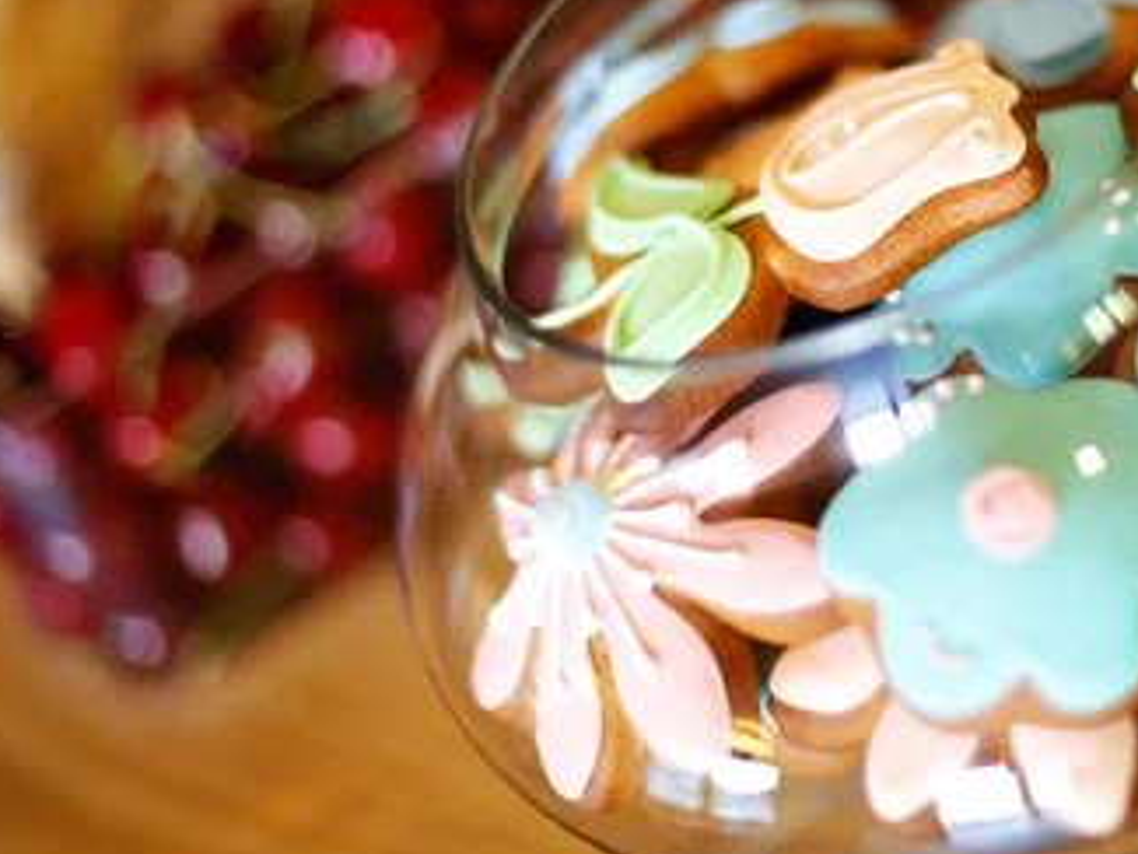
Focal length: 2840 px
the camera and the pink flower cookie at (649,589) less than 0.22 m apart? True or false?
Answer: false
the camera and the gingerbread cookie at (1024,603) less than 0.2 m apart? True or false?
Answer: false
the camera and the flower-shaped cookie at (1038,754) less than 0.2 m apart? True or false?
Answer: false
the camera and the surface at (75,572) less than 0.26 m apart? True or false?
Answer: false
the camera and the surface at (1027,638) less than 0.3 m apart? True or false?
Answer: false
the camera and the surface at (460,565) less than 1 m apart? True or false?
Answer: true
